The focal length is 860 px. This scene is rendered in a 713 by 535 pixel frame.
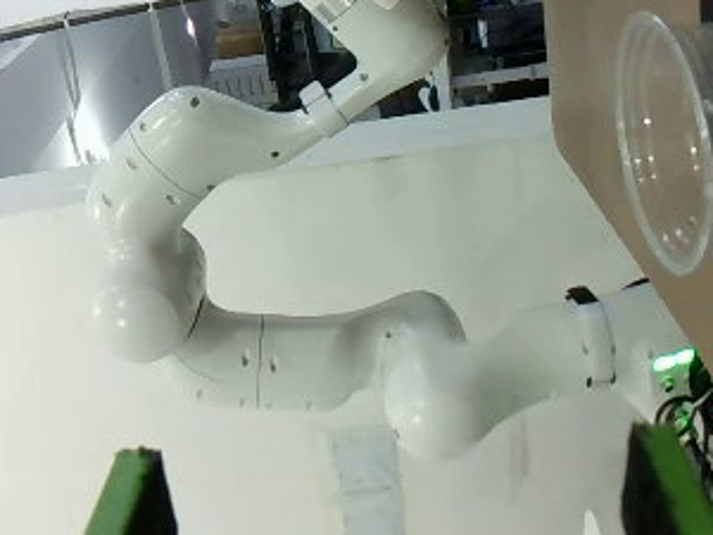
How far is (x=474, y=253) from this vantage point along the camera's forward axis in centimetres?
203.2

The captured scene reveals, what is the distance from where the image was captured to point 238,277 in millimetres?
2029

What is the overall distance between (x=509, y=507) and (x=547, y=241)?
101.4 cm

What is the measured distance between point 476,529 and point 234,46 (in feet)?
13.476

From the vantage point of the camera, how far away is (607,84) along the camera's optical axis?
2.534 feet

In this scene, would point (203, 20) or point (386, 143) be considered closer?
point (386, 143)

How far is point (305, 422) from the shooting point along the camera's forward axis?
2.379m

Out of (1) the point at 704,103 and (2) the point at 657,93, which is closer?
(1) the point at 704,103

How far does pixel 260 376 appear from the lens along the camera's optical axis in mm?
901

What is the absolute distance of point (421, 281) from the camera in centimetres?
205.5

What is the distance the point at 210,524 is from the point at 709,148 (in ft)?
8.253

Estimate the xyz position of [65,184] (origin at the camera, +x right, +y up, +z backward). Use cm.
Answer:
(-79.8, 22.0, -220.9)

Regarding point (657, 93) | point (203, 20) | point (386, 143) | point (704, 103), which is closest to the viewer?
point (704, 103)

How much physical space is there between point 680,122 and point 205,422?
7.201 ft

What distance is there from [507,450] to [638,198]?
2279 mm

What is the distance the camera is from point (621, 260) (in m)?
2.077

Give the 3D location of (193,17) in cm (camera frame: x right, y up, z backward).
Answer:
(-114.6, 174.5, -566.9)

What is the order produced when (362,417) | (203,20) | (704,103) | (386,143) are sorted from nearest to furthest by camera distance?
1. (704,103)
2. (386,143)
3. (362,417)
4. (203,20)

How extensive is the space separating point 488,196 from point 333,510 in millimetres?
1156

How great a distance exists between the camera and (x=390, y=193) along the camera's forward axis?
6.373 ft

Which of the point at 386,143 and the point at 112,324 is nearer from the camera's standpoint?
the point at 112,324

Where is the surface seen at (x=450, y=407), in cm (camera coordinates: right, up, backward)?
(9.7, -14.6, -86.5)

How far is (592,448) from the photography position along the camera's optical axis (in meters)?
2.519
